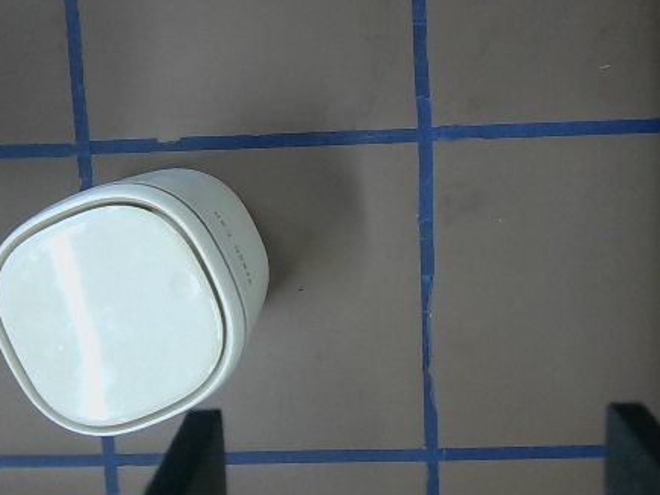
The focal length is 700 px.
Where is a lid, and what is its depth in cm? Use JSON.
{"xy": [108, 321], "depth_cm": 37.2}
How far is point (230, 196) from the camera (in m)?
0.468
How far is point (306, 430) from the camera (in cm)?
51.7
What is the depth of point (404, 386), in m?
0.510
